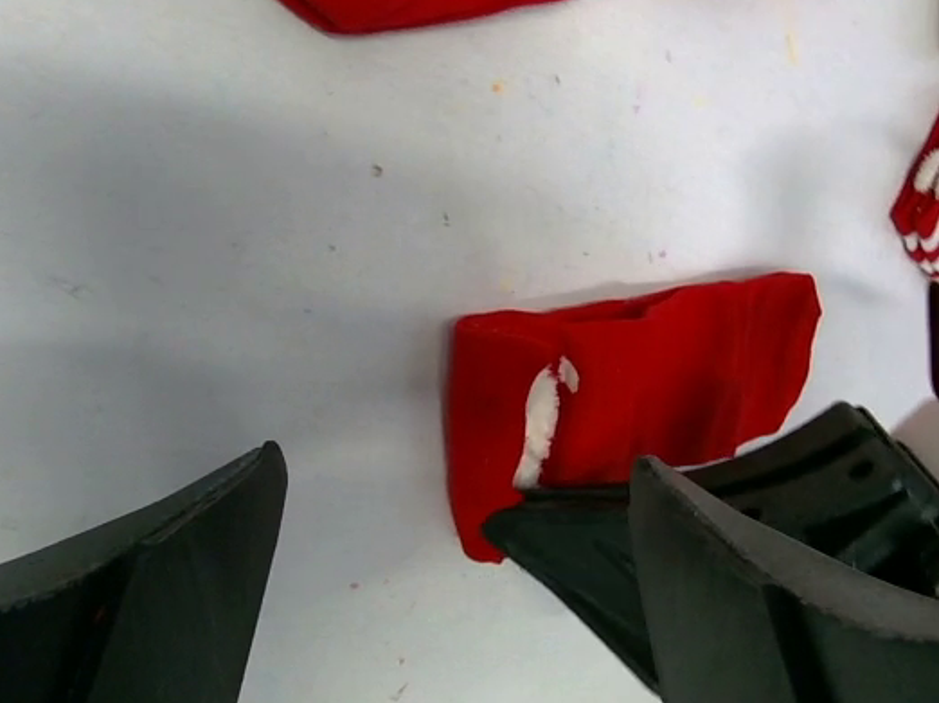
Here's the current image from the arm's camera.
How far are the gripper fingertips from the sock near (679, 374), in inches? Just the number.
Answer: 5.9
